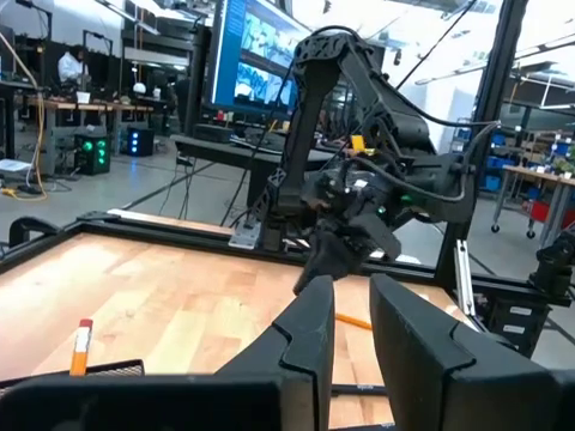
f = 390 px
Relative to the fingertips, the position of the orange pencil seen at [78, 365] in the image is lower.
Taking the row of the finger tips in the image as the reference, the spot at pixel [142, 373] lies below it.
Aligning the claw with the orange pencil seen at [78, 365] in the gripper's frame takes 15 cm left and 10 cm down.
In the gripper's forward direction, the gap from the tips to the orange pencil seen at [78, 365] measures 8 cm.
